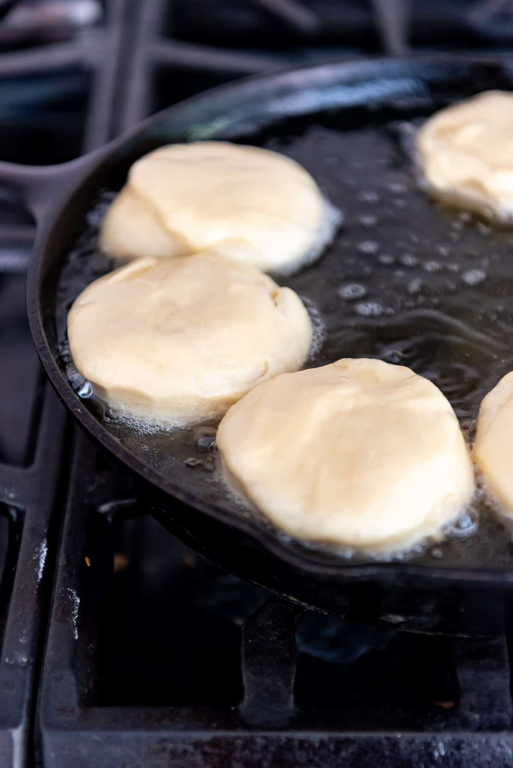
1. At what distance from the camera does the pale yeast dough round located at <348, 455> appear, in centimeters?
Estimated at 36.0 cm.
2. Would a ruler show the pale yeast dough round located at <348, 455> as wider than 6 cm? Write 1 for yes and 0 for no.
1
